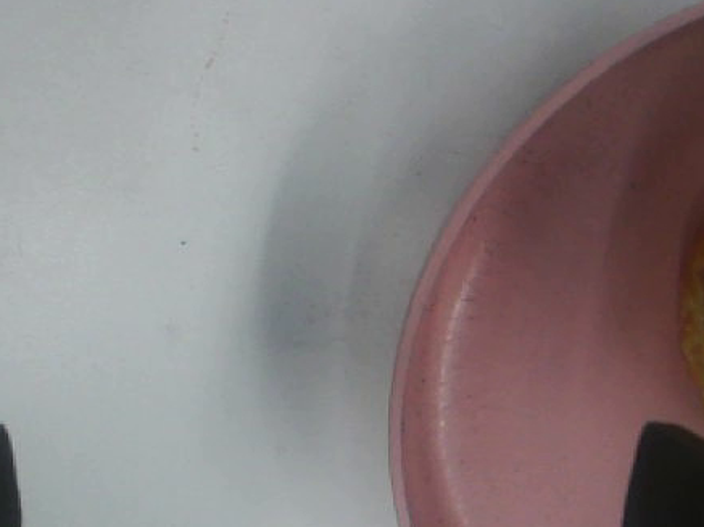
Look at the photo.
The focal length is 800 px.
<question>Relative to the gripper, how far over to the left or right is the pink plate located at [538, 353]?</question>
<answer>right by 62 mm</answer>
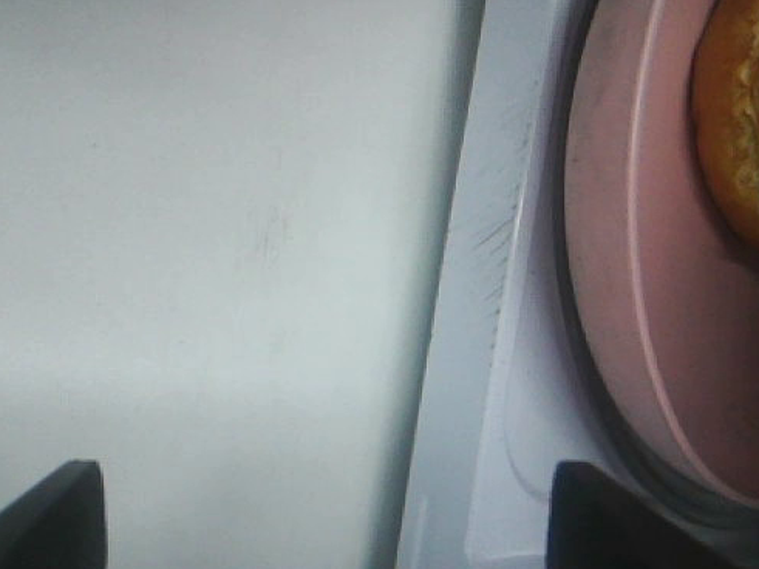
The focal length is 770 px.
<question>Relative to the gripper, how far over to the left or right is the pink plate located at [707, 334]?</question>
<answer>right by 131 mm</answer>
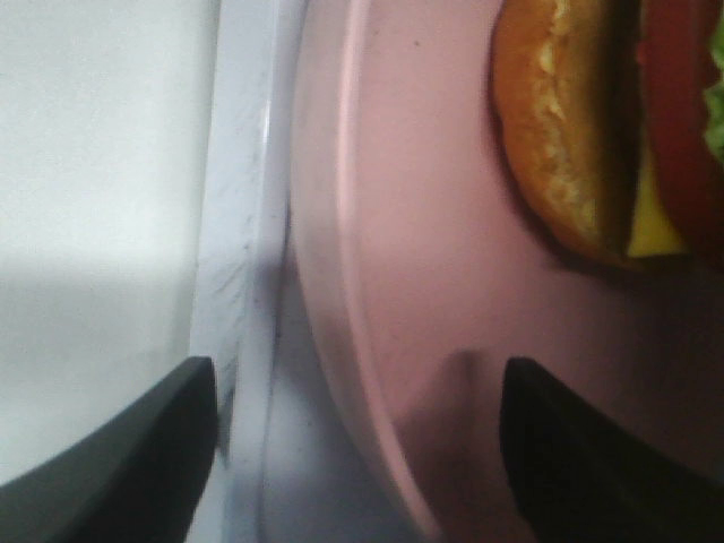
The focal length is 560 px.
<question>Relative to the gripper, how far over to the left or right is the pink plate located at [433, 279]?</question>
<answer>right by 18 mm</answer>
